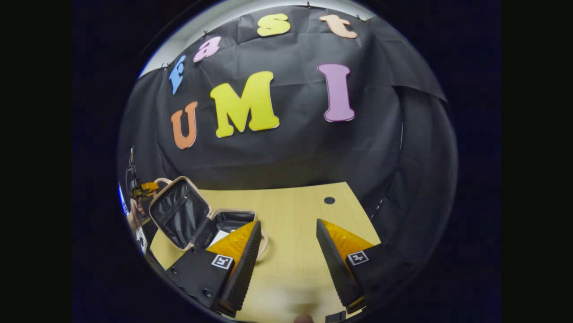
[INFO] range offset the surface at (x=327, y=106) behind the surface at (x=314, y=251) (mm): 182
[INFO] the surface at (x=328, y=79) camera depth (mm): 555
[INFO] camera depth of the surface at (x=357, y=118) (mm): 661
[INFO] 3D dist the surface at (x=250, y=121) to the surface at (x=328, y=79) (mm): 476
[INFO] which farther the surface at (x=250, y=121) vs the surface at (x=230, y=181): surface at (x=230, y=181)
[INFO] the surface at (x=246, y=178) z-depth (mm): 889
